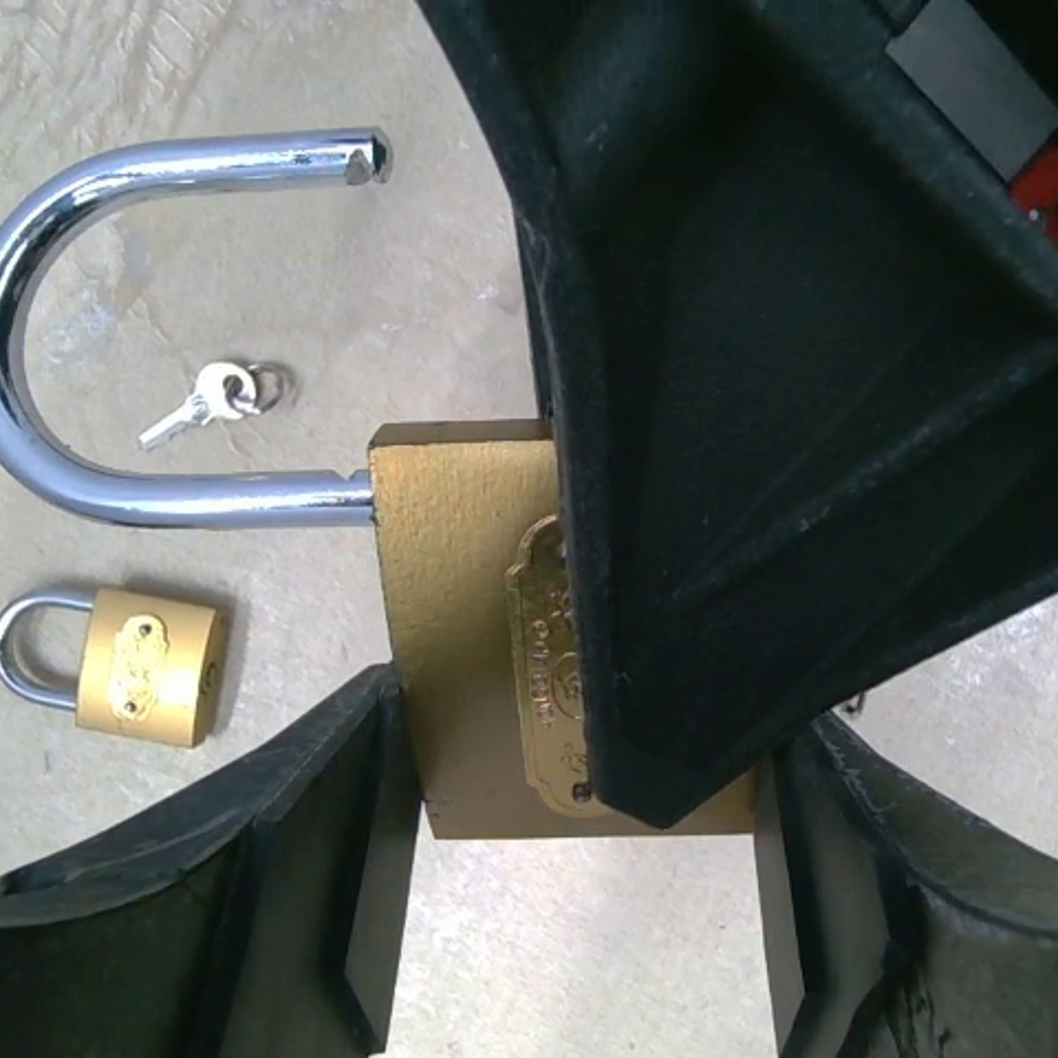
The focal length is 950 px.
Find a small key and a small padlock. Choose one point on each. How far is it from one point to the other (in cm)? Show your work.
Small key: pixel (221, 395), depth ≈ 24.5 cm
Small padlock: pixel (144, 695), depth ≈ 23.9 cm
Gap across the image ≈ 7.8 cm
Depth gap = 24.5 - 23.9 = 0.6 cm
Total distance = sqrt(gap across the image^2 + depth gap^2) = sqrt(7.8^2 + 0.6^2) = 7.8 cm
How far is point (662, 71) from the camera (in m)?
0.07
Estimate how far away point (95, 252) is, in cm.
24.8
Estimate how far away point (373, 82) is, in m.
0.25
